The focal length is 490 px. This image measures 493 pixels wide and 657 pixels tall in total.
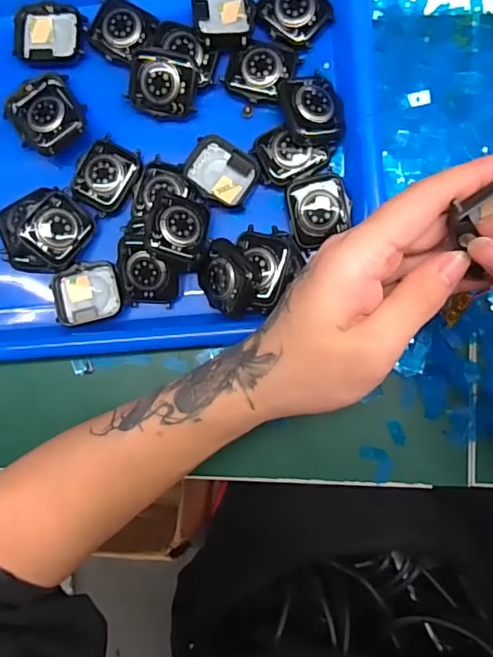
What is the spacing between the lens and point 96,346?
12.78 inches

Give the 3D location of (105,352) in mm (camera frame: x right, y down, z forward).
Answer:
(-93, 16, 325)

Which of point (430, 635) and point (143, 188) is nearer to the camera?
point (143, 188)

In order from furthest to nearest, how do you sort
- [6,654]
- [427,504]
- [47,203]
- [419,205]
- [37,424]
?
1. [427,504]
2. [37,424]
3. [47,203]
4. [6,654]
5. [419,205]

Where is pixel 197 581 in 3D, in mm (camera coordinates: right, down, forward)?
(-48, 250, 486)

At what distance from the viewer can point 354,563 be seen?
383 mm

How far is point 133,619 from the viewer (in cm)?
106.7

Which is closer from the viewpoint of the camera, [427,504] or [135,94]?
[135,94]

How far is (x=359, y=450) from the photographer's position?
0.31m

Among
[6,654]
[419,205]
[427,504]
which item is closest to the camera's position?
[419,205]

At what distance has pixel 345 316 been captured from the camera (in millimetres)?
202

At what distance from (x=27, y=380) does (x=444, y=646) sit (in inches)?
14.78

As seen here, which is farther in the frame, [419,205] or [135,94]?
[135,94]

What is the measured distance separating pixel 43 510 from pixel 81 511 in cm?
2.0

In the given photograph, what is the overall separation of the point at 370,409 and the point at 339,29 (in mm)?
241

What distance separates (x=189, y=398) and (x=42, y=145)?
7.47 inches

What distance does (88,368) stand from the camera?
0.33m

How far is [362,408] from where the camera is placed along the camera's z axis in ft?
1.03

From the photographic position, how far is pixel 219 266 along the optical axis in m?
0.29

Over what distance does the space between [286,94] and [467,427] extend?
0.23 meters

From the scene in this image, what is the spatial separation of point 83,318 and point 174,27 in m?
0.19

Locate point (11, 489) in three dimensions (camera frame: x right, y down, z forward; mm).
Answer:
(-129, 88, 270)

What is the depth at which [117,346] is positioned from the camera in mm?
325
